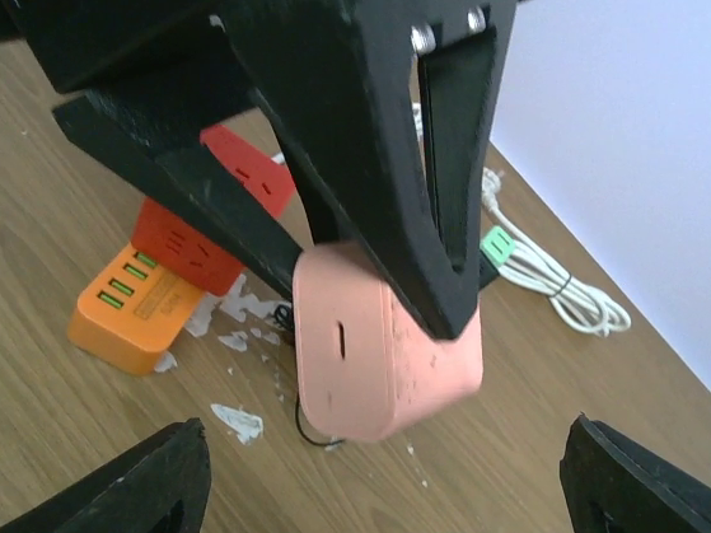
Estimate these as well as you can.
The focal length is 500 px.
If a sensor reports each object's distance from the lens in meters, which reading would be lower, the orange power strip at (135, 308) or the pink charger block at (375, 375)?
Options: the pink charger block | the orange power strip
the pink charger block

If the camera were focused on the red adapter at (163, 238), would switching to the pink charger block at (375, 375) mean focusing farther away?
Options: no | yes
no

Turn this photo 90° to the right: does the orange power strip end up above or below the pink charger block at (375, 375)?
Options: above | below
above

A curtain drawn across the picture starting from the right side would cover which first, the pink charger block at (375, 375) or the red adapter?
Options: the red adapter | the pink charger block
the pink charger block

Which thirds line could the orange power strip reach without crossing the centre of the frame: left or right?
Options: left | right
left

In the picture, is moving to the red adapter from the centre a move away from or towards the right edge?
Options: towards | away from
away from

